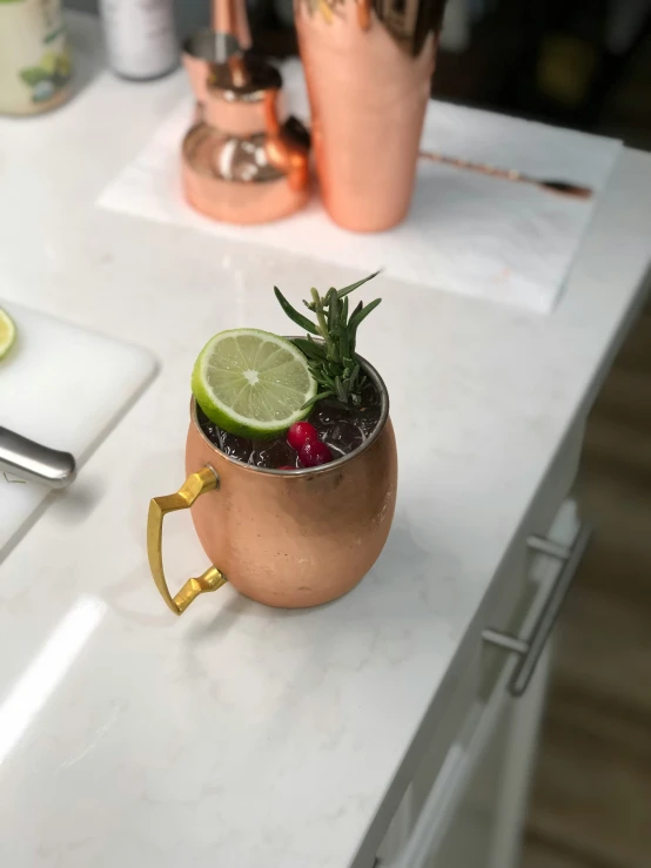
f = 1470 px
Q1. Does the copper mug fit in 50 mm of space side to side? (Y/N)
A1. N

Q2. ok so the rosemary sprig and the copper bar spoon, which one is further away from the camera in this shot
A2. copper bar spoon

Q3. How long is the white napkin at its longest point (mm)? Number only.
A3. 347

